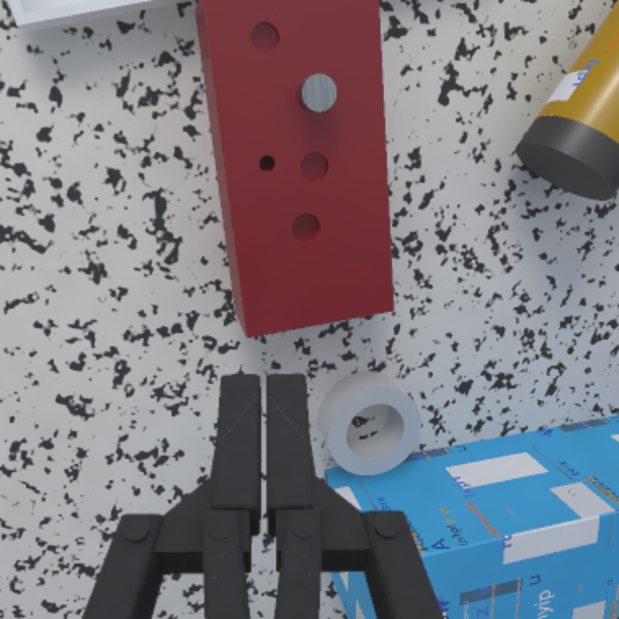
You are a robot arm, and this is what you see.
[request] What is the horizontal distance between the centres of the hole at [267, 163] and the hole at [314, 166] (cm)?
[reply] Roughly 2.0 cm
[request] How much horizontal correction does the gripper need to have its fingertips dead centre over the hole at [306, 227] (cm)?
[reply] Roughly 4.4 cm
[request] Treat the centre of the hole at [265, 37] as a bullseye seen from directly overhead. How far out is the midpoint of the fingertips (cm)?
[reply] Roughly 9.6 cm
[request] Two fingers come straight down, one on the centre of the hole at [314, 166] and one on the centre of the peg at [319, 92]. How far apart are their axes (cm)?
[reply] Roughly 2.9 cm
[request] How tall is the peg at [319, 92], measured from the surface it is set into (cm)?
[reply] Roughly 0.9 cm
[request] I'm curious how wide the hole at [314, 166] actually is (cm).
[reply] Roughly 1.2 cm
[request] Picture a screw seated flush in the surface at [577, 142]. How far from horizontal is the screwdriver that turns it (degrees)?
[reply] Roughly 49°
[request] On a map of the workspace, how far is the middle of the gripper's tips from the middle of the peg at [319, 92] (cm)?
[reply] Roughly 8.4 cm
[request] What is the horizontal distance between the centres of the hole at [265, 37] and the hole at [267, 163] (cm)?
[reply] Roughly 4.8 cm
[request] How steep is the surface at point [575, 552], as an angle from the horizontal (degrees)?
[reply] Roughly 0°
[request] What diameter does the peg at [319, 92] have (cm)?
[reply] Roughly 1.4 cm
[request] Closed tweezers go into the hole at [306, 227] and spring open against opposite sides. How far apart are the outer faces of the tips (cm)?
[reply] Roughly 1.2 cm
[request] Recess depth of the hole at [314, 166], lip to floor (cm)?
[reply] Roughly 0.4 cm
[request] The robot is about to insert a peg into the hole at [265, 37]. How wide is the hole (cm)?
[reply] Roughly 1.1 cm
